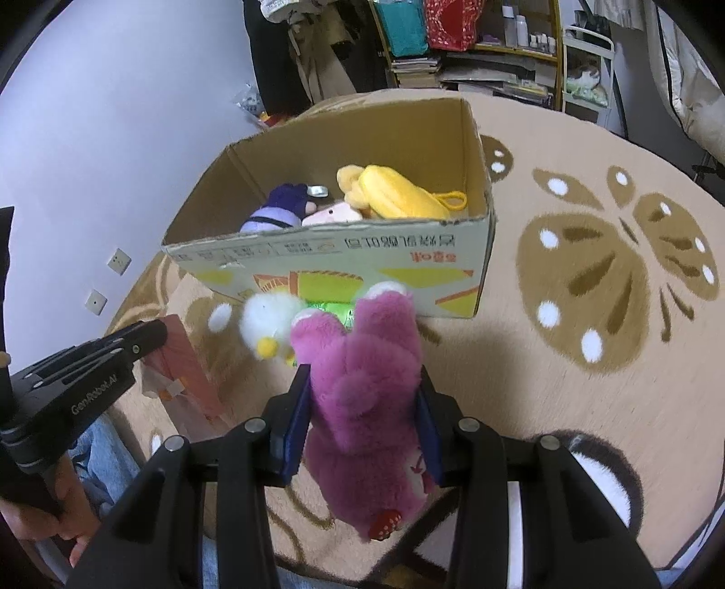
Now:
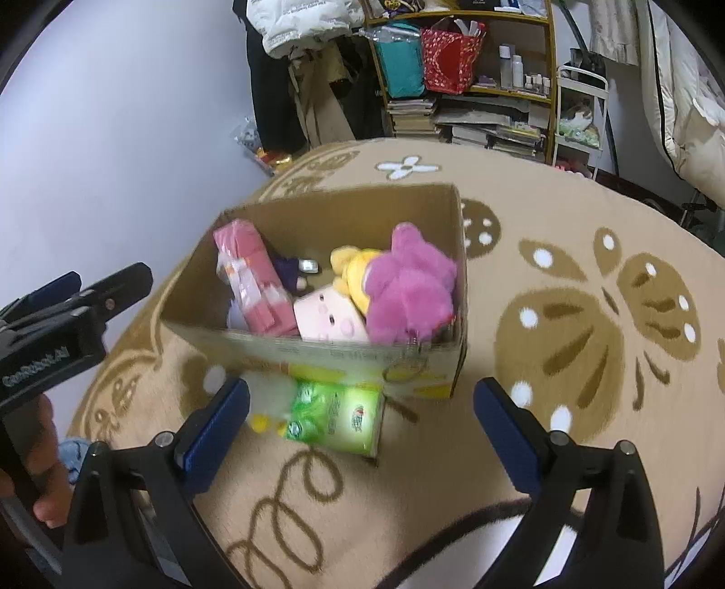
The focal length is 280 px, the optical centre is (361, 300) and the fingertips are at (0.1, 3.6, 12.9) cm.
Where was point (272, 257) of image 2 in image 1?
[279, 183]
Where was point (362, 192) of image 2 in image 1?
[372, 109]
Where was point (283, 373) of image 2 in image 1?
[292, 294]
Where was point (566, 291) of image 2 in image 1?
[584, 216]
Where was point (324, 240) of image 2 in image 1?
[330, 165]
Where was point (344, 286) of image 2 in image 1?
[358, 193]
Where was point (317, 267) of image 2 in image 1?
[326, 191]
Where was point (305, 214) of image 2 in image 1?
[312, 137]
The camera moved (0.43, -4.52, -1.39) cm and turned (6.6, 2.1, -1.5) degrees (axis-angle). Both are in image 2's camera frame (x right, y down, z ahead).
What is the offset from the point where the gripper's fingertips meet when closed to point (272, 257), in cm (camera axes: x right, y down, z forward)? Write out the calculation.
In image 1: (279, 183)
Lens distortion: too large to triangulate
Depth by eye ~ 29.8 cm
Right of the camera ~ -9.9 cm
Down from the camera ~ -4.8 cm
From the fingertips = (right, down, depth) - fingertips = (-9.9, -4.8, 29.8) - (0.1, 3.6, 12.9) = (-10.0, -8.4, 16.9) cm
Would the fingertips close on that exact spot? no
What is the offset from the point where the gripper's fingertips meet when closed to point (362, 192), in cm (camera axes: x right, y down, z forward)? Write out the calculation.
In image 1: (372, 109)
Lens distortion: too large to triangulate
Depth by eye ~ 22.9 cm
Right of the camera ~ 0.1 cm
Down from the camera ~ -9.4 cm
From the fingertips = (right, down, depth) - fingertips = (0.1, -9.4, 22.9) - (0.1, 3.6, 12.9) = (0.0, -13.0, 10.0) cm
Would the fingertips close on that exact spot? no
